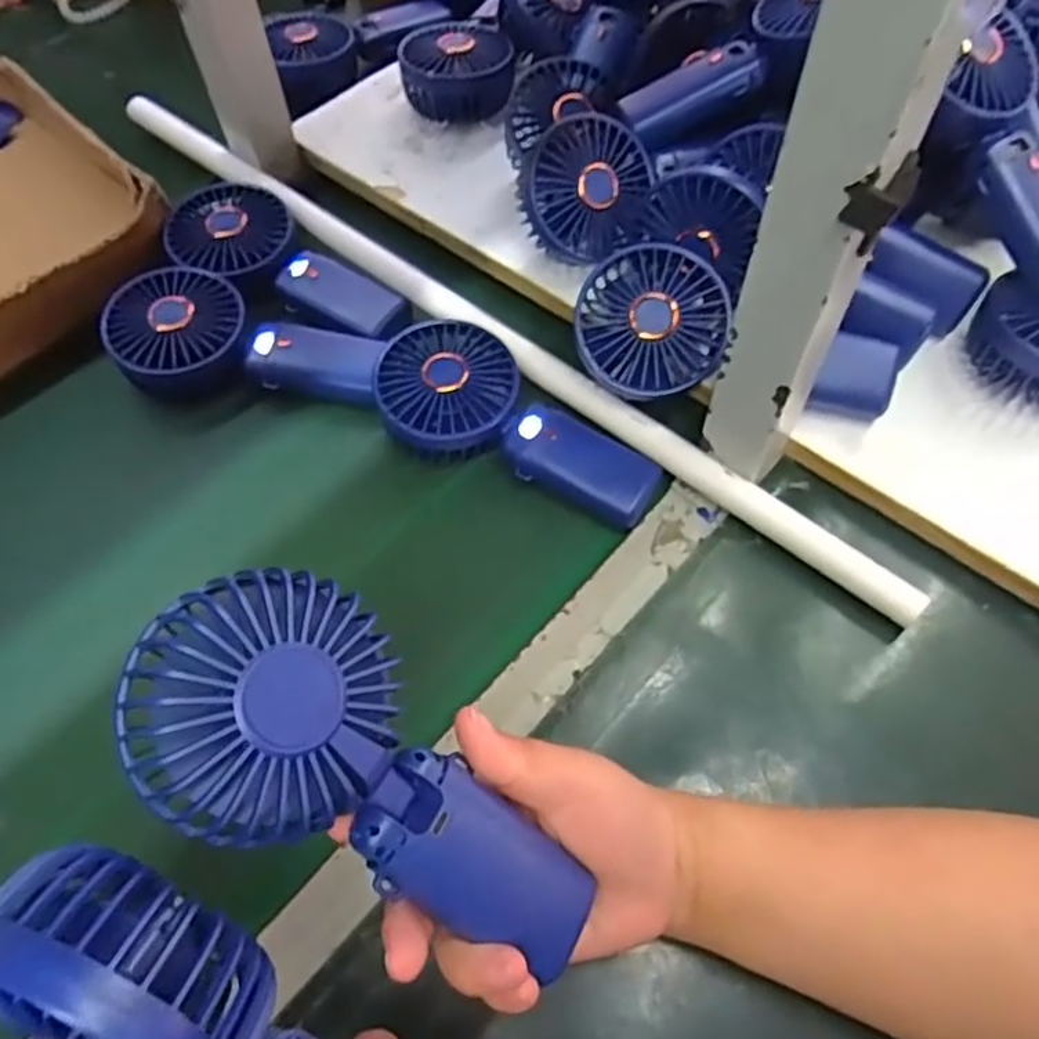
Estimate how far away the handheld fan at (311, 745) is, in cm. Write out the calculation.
Opposite edges: (117, 687), (596, 889)
True span ~ 17.7 cm
Span in pixels = sqrt((596 - 117)**2 + (889 - 687)**2) = 520 px
Focal length ~ 800 px
Depth = focal length * true span / span in pixels = 800 * 17.7 / 520 = 27.2 cm
